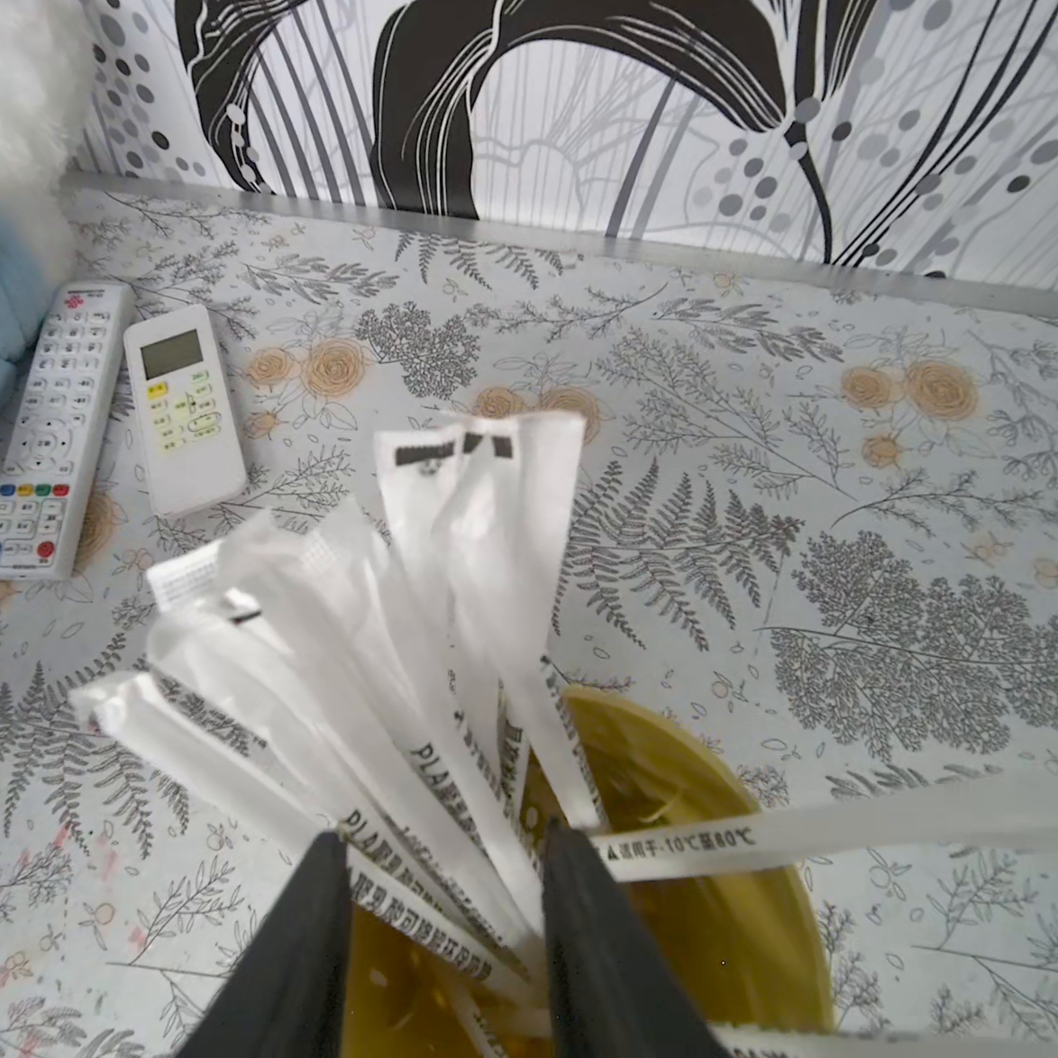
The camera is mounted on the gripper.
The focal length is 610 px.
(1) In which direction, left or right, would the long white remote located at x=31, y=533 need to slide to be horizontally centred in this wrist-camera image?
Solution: Right.
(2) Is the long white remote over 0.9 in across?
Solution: Yes.
